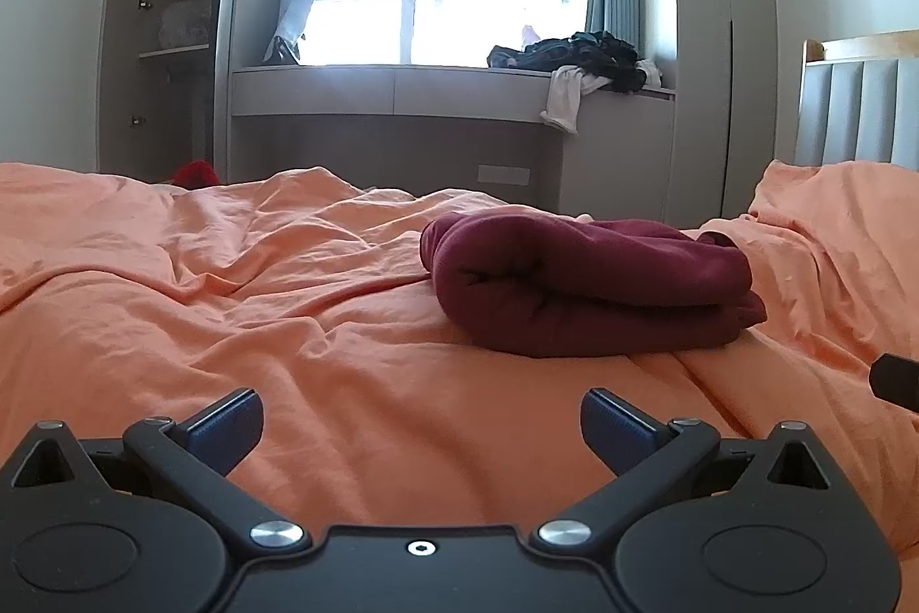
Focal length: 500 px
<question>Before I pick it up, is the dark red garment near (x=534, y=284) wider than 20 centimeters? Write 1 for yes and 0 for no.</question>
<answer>0</answer>
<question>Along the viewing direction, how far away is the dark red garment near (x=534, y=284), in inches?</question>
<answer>About 10.0 inches from the camera.</answer>
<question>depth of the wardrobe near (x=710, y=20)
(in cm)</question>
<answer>I'd say 162.6 centimeters.</answer>
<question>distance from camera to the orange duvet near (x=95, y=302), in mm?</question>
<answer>Somewhere near 248 millimeters.</answer>
